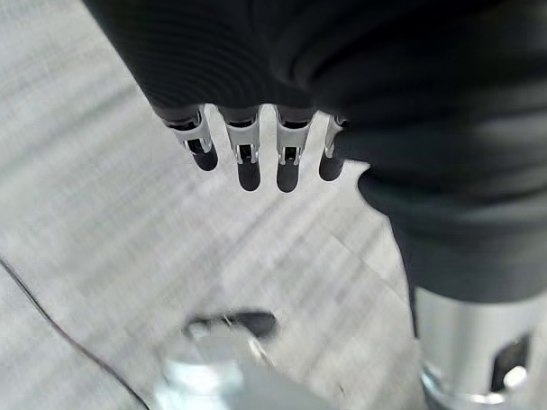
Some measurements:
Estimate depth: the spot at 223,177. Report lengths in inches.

About 23.7 in.

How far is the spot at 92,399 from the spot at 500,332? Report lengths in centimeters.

About 56.5 cm.

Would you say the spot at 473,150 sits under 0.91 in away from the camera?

No.

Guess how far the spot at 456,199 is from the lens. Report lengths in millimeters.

About 79 mm.

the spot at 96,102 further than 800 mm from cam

No.

